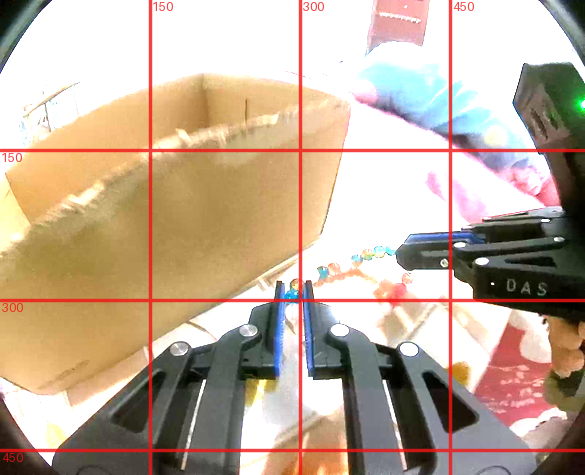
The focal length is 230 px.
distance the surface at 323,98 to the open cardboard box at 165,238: 12 cm
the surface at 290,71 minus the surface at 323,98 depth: 46 cm
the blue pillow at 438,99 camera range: 30 cm
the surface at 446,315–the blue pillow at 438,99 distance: 39 cm
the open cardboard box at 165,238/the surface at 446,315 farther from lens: the surface at 446,315
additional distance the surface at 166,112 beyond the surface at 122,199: 16 cm
